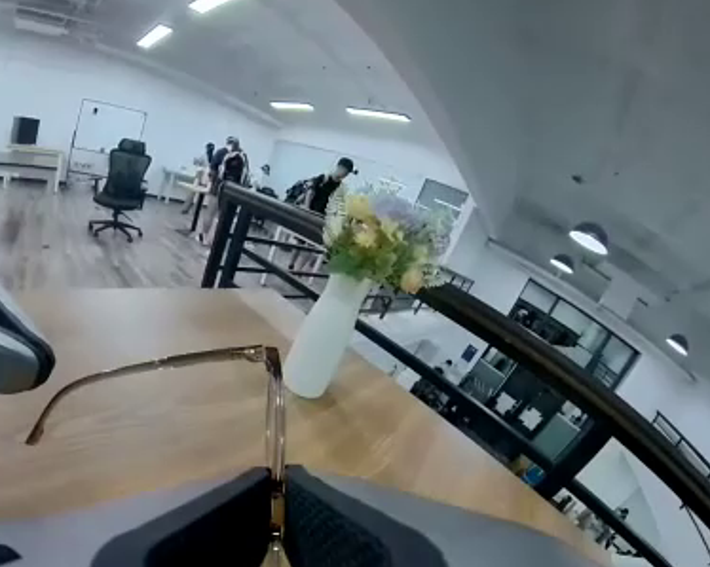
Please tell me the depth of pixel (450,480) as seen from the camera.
About 0.438 meters.
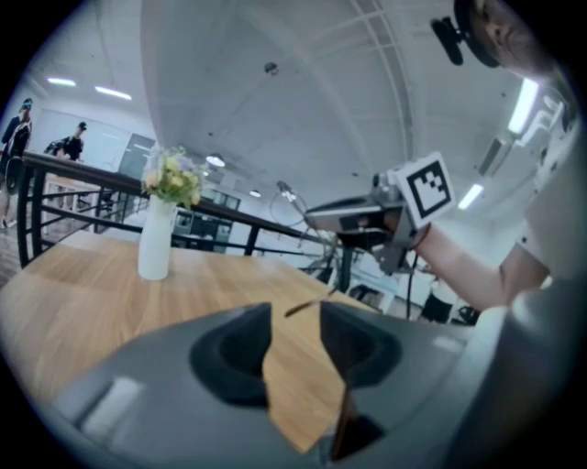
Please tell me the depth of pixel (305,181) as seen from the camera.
About 5.237 meters.
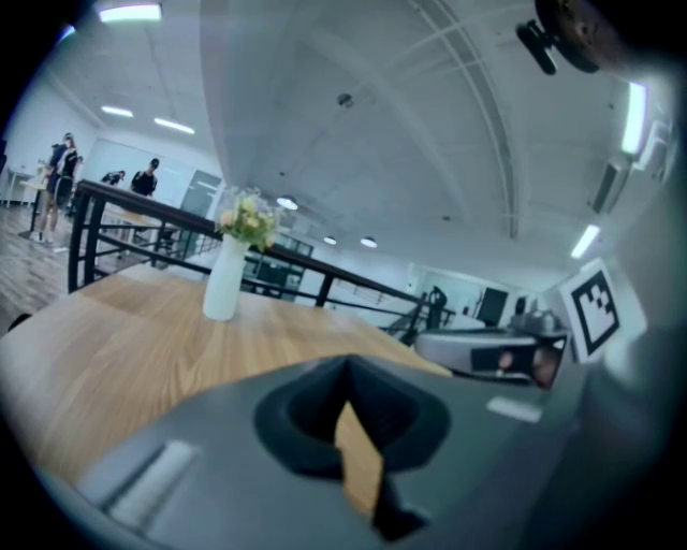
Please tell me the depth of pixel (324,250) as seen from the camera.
About 6.944 meters.
